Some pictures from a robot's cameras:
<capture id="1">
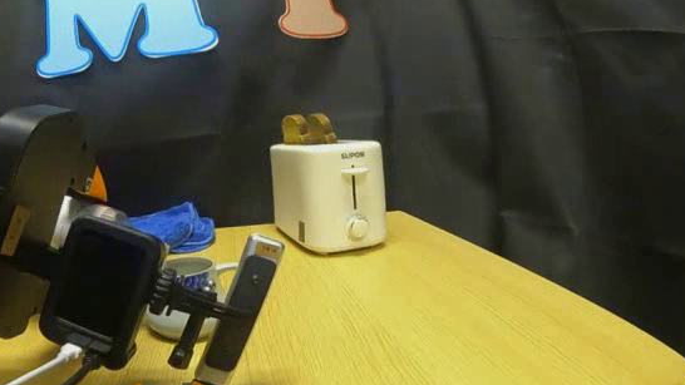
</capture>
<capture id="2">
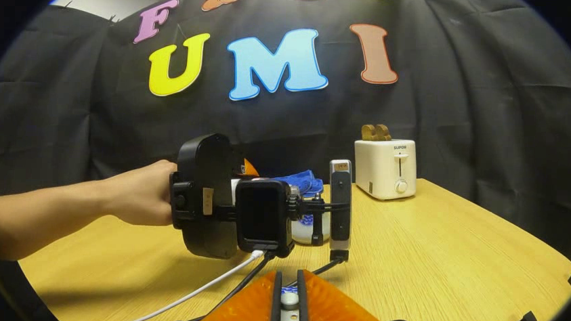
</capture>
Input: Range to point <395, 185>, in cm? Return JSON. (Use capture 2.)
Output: {"answer_cm": 48.0}
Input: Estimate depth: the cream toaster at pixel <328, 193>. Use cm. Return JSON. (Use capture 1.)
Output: {"answer_cm": 54.0}
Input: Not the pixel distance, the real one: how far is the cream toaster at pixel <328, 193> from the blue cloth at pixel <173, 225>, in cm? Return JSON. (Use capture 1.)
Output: {"answer_cm": 26.6}
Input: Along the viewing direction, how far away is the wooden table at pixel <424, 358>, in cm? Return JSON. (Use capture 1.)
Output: {"answer_cm": 28.6}
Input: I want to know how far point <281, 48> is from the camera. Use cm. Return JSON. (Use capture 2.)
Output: {"answer_cm": 70.7}
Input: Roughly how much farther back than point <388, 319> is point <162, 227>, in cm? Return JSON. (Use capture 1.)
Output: {"answer_cm": 25.4}
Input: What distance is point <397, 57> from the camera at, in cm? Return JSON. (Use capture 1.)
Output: {"answer_cm": 82.6}
